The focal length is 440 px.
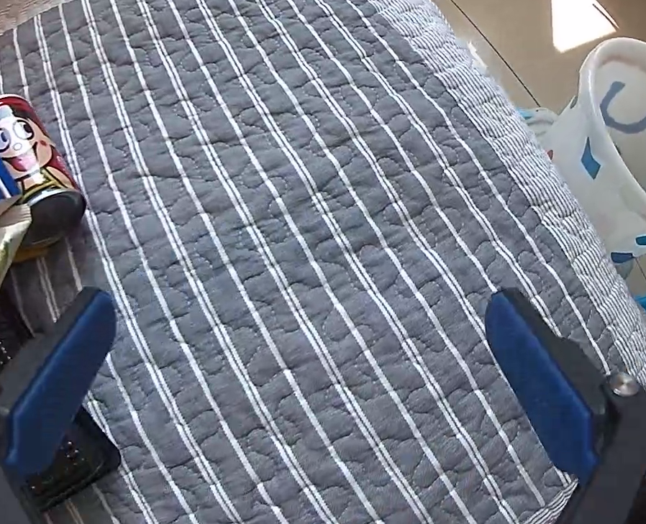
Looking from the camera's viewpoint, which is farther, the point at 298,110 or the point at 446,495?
the point at 298,110

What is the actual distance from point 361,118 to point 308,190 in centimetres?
6.2

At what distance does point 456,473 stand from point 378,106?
0.24 metres

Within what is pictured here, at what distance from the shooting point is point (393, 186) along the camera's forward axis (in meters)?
0.27

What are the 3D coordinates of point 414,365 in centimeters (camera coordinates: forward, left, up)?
(24.0, -5.0, -5.9)

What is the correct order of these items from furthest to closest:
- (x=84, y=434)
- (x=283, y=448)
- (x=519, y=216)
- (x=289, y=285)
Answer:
(x=519, y=216) → (x=289, y=285) → (x=283, y=448) → (x=84, y=434)

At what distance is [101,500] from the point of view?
200mm

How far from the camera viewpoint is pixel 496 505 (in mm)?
224

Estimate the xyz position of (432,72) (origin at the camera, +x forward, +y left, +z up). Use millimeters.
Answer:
(292, -82, 134)

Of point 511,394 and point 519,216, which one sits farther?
point 519,216

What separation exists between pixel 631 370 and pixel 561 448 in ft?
0.80

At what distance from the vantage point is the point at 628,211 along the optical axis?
0.26 meters

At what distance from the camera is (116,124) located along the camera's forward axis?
0.26 metres

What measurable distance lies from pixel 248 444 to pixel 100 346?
0.14 metres

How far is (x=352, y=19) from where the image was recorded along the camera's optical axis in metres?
0.30

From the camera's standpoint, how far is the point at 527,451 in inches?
9.17

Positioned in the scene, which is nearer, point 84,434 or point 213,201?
point 84,434

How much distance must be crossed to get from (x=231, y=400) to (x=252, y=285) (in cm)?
6.5

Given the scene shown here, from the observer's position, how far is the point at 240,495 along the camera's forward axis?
211 millimetres

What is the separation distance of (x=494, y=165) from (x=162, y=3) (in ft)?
0.90

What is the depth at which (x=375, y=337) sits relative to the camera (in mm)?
242

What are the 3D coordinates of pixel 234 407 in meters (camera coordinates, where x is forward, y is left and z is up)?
(0.224, 0.045, -0.079)

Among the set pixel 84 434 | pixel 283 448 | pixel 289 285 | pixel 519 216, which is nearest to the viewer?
pixel 84 434
